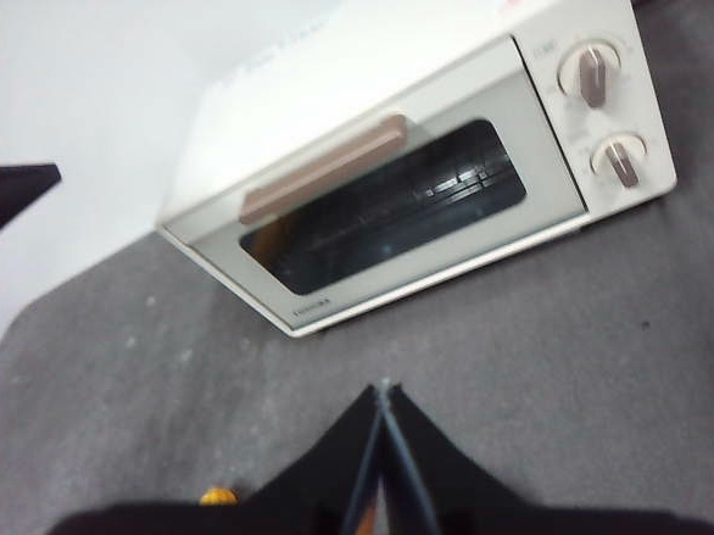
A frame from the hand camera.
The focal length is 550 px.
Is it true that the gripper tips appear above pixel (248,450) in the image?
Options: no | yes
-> yes
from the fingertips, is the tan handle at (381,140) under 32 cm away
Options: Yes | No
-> Yes
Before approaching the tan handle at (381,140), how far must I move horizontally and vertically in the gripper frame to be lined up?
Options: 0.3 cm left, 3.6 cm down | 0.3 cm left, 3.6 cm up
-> 0.3 cm left, 3.6 cm up
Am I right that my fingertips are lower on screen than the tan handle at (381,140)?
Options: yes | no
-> yes
